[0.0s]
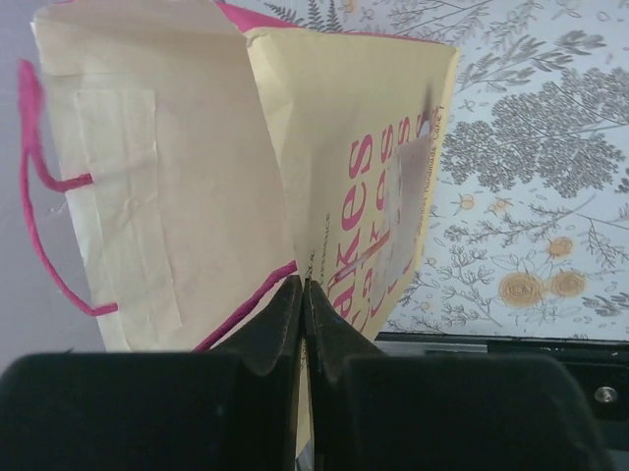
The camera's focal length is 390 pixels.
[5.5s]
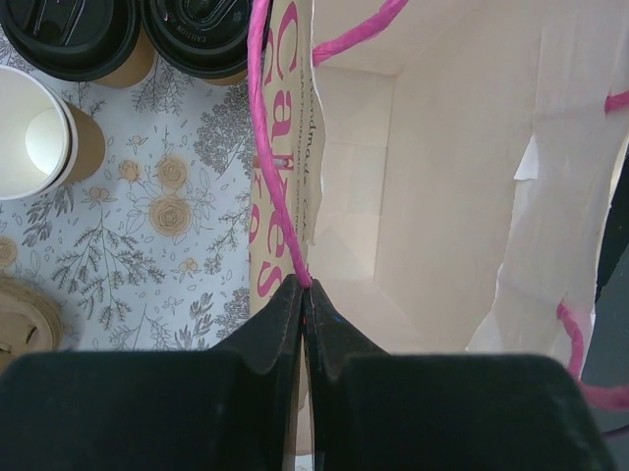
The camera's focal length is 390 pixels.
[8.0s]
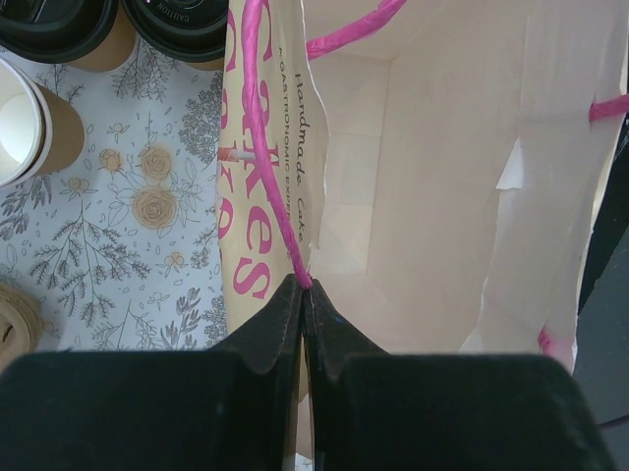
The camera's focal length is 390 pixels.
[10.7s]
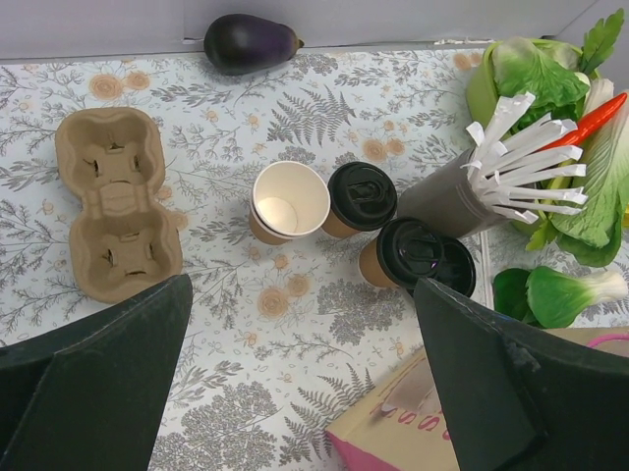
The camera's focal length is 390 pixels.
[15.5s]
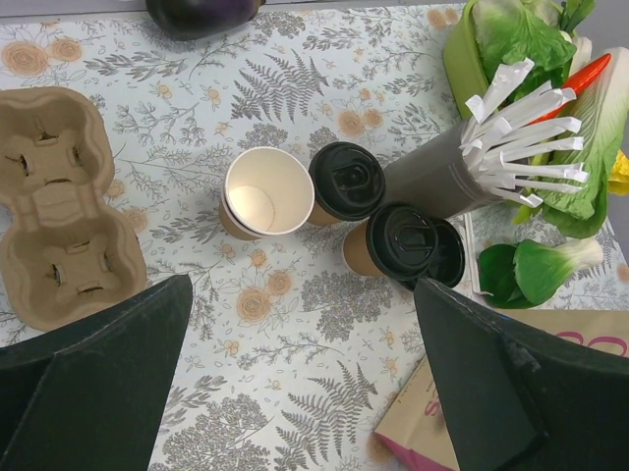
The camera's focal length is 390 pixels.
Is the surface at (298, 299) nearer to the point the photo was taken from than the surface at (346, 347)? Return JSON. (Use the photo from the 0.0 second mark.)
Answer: {"estimate": false}
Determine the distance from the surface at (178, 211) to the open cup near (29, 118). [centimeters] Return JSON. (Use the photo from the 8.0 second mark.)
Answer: {"estimate_cm": 14.0}
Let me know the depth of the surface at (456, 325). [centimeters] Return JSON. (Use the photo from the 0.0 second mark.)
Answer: {"estimate_cm": 42.4}
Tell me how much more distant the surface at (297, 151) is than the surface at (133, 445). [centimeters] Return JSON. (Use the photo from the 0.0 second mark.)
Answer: {"estimate_cm": 9.6}
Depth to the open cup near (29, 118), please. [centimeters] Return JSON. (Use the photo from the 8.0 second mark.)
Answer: {"estimate_cm": 23.9}
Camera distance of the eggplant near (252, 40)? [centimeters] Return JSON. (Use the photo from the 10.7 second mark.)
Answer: {"estimate_cm": 51.0}
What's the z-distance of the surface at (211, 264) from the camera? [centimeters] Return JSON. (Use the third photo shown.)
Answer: {"estimate_cm": 37.1}
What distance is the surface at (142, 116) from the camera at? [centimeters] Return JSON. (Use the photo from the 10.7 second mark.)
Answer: {"estimate_cm": 43.3}
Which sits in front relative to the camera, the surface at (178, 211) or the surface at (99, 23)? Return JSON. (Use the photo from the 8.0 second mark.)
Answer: {"estimate": "surface at (99, 23)"}
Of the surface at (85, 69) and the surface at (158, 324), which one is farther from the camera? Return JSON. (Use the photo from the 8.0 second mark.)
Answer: {"estimate": "surface at (158, 324)"}
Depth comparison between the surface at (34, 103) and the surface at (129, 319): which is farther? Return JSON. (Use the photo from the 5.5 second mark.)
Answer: {"estimate": "surface at (129, 319)"}
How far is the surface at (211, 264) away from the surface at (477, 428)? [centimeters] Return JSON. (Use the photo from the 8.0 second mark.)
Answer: {"estimate_cm": 35.7}
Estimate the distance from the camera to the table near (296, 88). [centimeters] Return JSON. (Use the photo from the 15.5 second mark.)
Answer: {"estimate_cm": 52.2}
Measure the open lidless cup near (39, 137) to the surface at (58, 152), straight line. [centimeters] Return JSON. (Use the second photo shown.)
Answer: {"estimate_cm": 1.9}
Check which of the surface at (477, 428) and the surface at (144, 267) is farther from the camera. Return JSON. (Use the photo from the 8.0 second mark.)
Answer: {"estimate": "surface at (144, 267)"}
